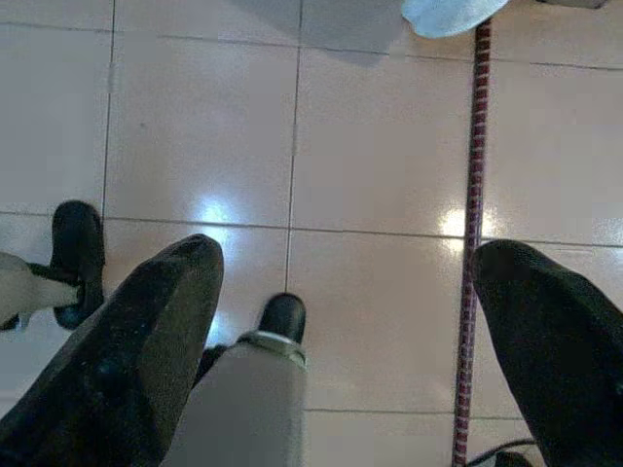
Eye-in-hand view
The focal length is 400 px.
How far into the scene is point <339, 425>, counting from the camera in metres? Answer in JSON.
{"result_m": 0.646}
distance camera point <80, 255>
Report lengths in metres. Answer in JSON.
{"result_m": 0.579}
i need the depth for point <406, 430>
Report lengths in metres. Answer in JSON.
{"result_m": 0.649}
